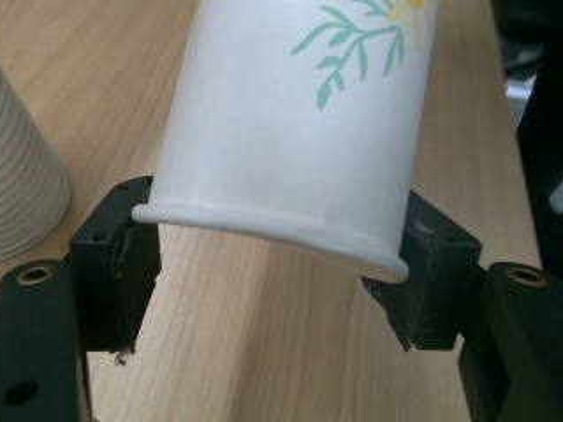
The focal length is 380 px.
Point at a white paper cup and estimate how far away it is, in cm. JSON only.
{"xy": [287, 159], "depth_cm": 6.9}
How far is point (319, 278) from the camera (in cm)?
18.4
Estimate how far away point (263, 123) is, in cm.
6.9
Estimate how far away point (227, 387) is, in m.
0.160
